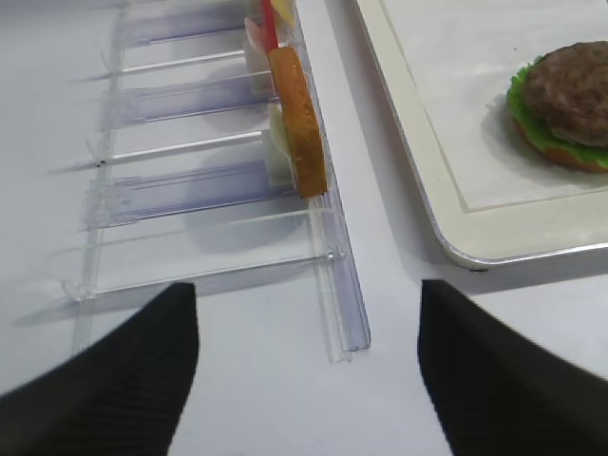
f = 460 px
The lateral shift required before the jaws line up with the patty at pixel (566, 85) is 7.1 in right.
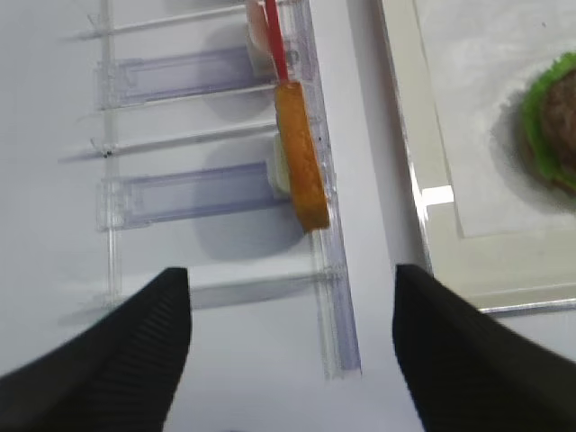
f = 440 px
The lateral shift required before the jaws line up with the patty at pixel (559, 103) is 7.0 in right.
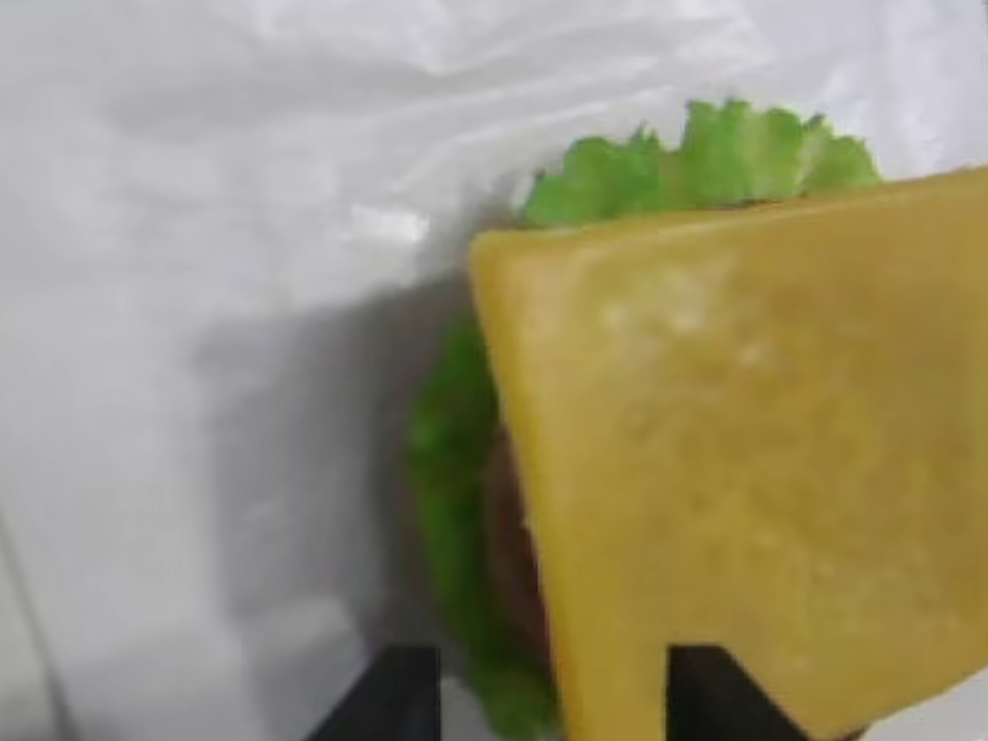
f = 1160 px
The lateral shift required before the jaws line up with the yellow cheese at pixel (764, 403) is 1.2 in right.
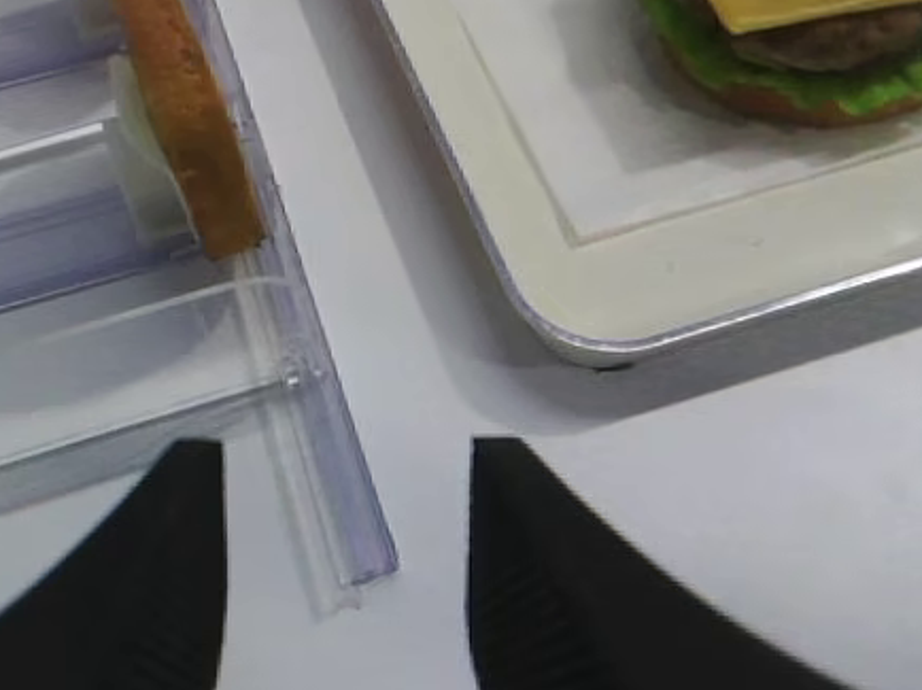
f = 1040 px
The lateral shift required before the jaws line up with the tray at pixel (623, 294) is 3.4 in right.
